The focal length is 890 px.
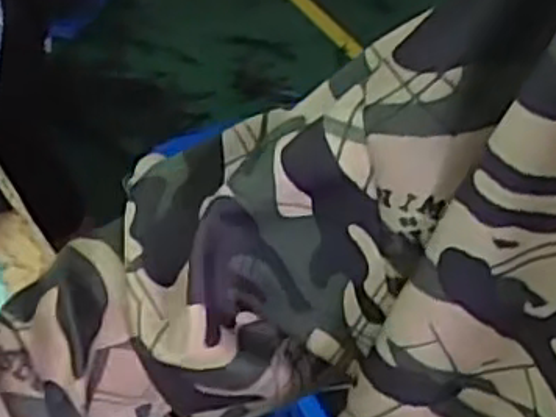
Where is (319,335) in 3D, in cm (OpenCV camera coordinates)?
(1.7, 5.3, 37.9)

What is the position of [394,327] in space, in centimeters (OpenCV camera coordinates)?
(4.3, 4.4, 33.8)

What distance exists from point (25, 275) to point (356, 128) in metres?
0.503

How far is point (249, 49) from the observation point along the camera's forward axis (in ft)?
7.475

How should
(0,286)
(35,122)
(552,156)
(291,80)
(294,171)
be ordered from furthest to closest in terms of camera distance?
(291,80) → (35,122) → (0,286) → (294,171) → (552,156)

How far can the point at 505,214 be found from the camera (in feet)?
0.987

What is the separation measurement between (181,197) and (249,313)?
6.0 cm

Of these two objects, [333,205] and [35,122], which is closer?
[333,205]

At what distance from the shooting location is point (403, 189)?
0.315 metres

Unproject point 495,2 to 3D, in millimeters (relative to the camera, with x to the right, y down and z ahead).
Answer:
(71, -68, 294)

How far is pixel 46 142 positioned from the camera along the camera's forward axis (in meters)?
1.627

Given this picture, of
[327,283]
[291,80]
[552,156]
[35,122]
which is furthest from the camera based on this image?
[291,80]

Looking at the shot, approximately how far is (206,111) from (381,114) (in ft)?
5.842

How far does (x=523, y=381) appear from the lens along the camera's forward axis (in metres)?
0.342

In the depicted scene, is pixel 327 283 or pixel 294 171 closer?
pixel 294 171

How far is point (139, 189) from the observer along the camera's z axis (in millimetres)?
393

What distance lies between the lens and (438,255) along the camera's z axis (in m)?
0.314

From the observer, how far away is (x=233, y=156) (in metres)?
0.404

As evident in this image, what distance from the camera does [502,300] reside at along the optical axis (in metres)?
0.324

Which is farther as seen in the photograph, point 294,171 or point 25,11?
point 25,11

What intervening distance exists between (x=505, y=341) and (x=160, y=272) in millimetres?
138

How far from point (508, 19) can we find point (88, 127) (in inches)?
60.47

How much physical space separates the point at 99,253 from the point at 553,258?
0.186 metres
